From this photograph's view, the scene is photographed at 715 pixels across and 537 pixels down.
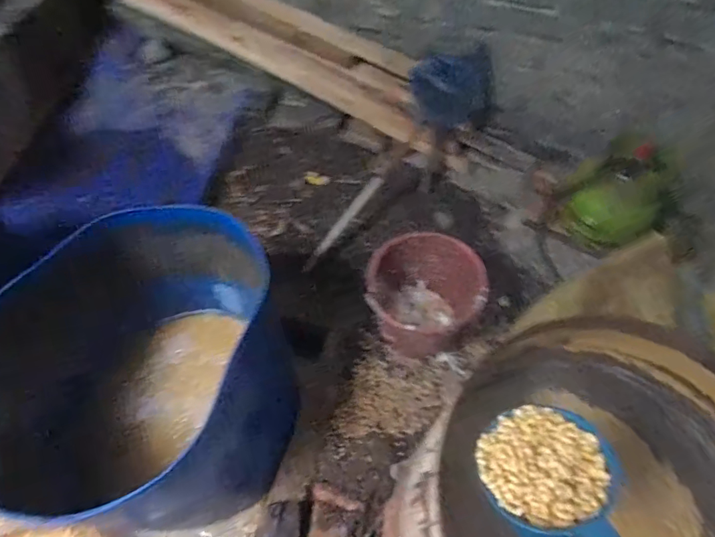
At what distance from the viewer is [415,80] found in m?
1.595

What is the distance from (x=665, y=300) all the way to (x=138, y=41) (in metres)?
1.985

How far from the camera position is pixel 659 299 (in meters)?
1.504

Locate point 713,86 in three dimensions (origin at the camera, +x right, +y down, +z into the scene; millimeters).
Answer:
(853, -434, 1165)

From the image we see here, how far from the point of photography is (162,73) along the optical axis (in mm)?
1798

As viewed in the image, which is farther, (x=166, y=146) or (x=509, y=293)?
(x=166, y=146)

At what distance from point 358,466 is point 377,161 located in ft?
3.504

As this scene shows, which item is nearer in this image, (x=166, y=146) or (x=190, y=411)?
(x=190, y=411)

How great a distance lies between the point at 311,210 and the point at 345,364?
62.6 cm

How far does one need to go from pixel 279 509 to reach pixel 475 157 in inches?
49.47

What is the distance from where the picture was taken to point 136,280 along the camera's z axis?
4.308ft

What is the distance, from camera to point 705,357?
1505mm

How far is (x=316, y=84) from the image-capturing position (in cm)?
175.8

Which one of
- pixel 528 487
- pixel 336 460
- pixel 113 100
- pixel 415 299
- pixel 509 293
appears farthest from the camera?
pixel 113 100

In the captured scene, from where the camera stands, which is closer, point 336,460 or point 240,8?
point 336,460

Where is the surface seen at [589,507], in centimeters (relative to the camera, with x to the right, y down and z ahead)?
(24.1, 24.9, 50.6)

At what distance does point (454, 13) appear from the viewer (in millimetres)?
1440

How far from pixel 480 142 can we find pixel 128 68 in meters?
1.295

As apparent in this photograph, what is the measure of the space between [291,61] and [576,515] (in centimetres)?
165.4

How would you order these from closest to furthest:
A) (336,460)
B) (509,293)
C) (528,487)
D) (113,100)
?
(528,487) < (336,460) < (509,293) < (113,100)

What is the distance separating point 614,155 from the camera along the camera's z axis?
1451mm

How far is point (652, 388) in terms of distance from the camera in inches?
35.38

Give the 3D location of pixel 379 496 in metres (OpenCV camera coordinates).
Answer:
(0.052, 0.534, 1.142)
